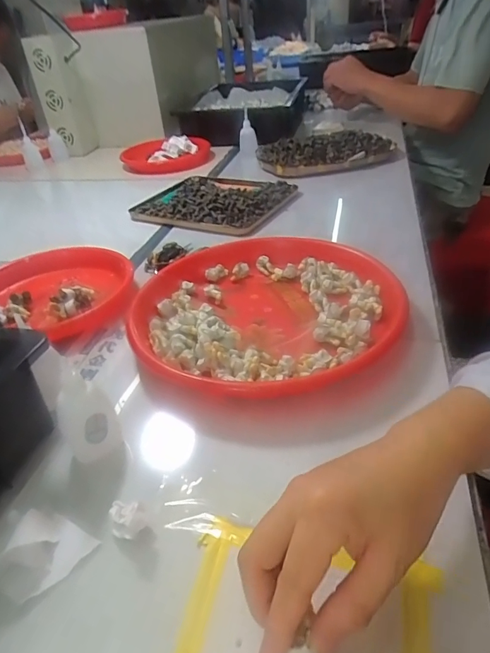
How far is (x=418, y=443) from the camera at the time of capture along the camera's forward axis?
24.4 cm

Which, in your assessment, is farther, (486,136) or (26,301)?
(486,136)

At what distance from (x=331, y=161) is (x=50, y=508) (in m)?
0.825

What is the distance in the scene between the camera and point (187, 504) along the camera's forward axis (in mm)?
323

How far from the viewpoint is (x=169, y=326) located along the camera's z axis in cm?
48.2

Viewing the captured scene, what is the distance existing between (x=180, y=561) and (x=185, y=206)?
62.6cm

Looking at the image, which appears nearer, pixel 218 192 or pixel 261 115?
pixel 218 192

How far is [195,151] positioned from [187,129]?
14.2cm

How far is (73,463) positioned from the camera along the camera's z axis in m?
0.354

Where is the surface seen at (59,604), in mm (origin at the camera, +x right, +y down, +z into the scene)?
(-115, 171, 271)

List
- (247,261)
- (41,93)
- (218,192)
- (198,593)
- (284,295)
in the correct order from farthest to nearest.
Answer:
1. (41,93)
2. (218,192)
3. (247,261)
4. (284,295)
5. (198,593)

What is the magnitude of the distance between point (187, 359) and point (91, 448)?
0.118 metres

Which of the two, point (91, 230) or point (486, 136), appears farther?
point (91, 230)

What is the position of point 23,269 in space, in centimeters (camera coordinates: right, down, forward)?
(-30.5, -7.8, 60.5)

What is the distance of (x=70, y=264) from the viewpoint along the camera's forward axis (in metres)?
0.622

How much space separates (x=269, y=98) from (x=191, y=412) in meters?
1.304

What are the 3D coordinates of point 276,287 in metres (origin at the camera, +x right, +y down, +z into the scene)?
(0.039, -0.049, 0.555)

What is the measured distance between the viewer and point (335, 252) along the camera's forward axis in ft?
1.881

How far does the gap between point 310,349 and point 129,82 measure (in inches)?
39.57

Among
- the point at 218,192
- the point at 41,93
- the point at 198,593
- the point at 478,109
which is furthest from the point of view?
the point at 41,93

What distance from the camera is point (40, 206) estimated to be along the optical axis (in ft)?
3.856

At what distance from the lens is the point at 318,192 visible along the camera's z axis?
0.833m

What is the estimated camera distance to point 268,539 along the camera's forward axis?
0.219m
